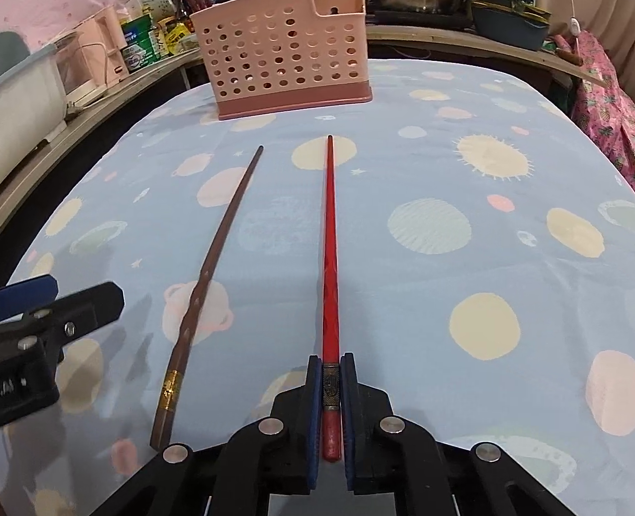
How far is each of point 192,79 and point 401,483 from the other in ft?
3.14

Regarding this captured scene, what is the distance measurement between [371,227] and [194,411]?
0.446 feet

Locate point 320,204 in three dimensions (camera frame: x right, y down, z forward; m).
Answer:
(0.002, -0.035, 0.198)

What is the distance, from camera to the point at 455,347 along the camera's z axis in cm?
12.2

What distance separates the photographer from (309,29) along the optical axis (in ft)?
0.84

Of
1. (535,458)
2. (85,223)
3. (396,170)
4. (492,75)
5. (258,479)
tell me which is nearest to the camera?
(258,479)

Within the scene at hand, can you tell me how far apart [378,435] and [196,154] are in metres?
0.30

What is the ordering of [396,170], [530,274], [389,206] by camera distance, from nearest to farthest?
1. [530,274]
2. [389,206]
3. [396,170]

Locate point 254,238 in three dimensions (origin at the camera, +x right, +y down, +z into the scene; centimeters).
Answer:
(-3.8, -1.2, 18.7)

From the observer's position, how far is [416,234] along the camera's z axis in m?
0.17

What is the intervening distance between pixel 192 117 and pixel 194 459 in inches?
16.96

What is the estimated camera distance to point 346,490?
9.0 centimetres

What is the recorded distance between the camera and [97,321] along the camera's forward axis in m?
0.10

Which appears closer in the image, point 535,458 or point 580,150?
point 535,458

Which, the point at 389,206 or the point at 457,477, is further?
the point at 389,206

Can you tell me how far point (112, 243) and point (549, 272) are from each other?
0.31 metres

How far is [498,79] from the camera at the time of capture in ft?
1.23

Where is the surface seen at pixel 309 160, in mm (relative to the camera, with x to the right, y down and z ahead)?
(-7, -77, 236)

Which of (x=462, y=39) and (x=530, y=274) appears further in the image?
(x=462, y=39)

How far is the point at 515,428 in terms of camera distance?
9.2 cm

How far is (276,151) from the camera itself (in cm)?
25.4

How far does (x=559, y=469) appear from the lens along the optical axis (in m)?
0.07
